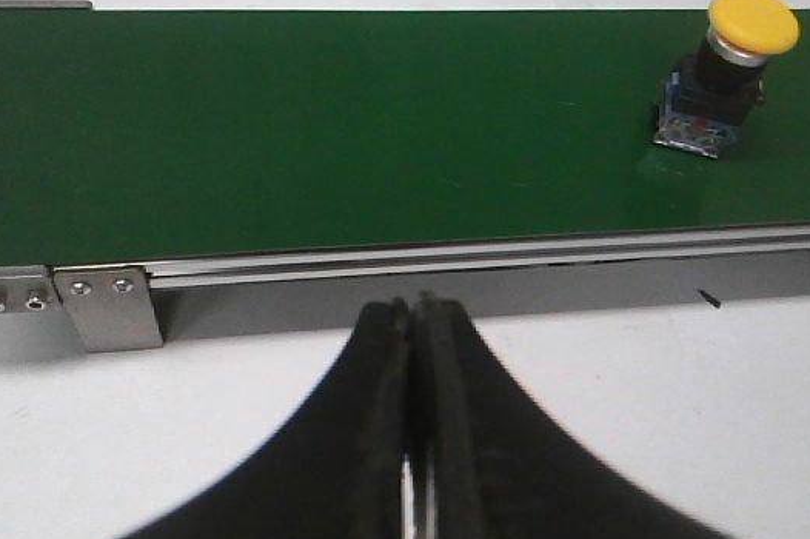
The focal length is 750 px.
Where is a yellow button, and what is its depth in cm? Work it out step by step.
Position in the image: (750, 19)
Edges: (714, 2), (795, 42)
Size in the image = √((795 − 714)² + (42 − 2)²) = 90 px
Real size ≈ 3.7 cm
Distance = focal length × real size / size in the image = 750 × 3.7 / 90 = 30.8 cm
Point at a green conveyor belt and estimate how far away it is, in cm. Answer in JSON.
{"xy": [87, 136], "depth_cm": 33.2}
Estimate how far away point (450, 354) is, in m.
0.10
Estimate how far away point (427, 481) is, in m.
0.09
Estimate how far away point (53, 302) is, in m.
0.30
